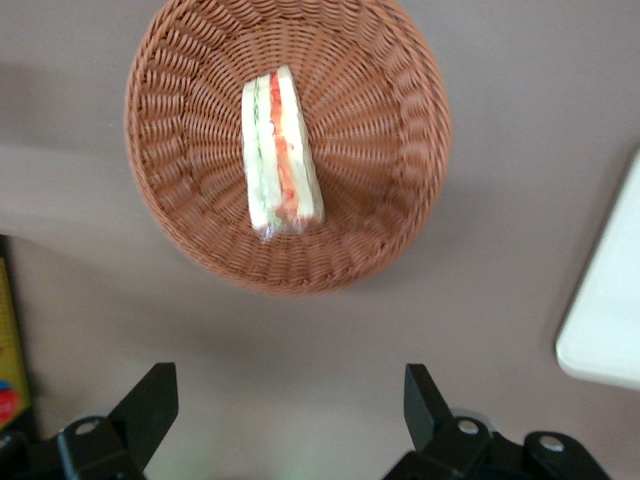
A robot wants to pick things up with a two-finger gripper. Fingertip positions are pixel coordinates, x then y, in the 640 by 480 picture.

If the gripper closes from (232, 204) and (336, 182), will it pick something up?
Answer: Yes

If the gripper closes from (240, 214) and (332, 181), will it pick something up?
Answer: Yes

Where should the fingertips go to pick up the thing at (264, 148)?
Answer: [[243, 193], [322, 186]]

